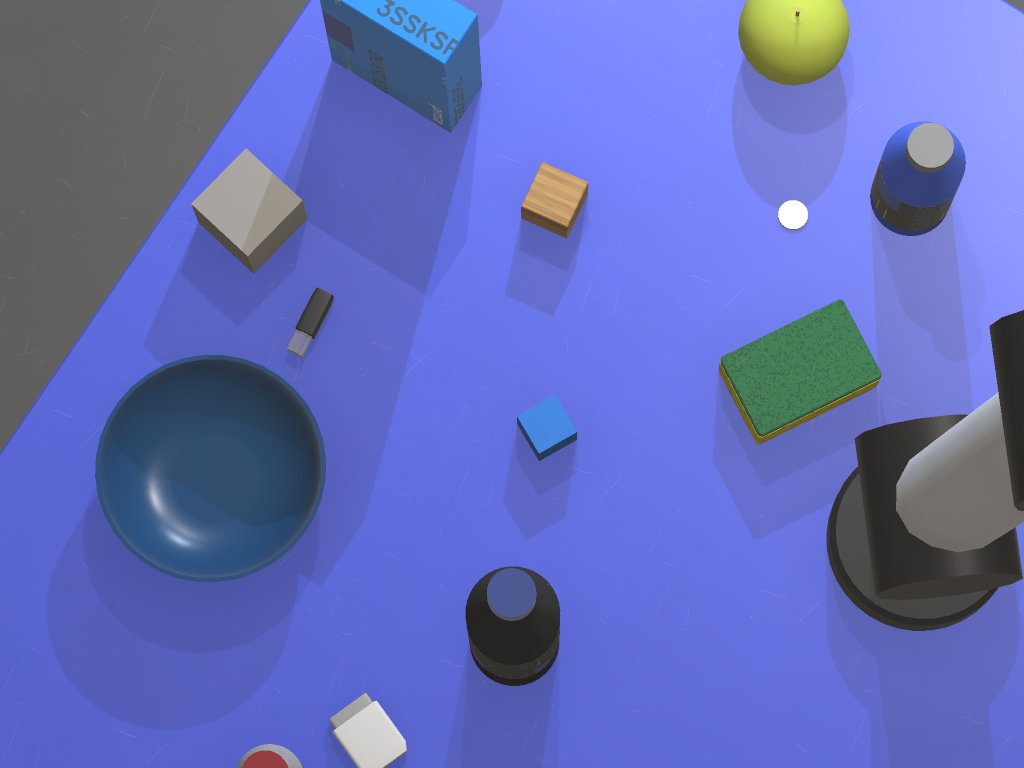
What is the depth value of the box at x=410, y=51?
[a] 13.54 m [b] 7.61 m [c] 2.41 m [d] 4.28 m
[c] 2.41 m

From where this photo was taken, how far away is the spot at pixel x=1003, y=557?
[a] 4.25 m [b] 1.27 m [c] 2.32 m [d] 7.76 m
[c] 2.32 m

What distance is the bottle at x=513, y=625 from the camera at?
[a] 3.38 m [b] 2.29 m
[b] 2.29 m

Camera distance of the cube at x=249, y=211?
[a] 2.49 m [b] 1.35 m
[a] 2.49 m

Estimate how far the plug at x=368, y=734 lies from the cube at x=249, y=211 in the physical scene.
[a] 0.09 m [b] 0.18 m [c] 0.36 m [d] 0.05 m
[c] 0.36 m

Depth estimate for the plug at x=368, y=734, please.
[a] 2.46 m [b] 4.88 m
[a] 2.46 m

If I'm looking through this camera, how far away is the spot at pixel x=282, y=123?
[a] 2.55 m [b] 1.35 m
[a] 2.55 m

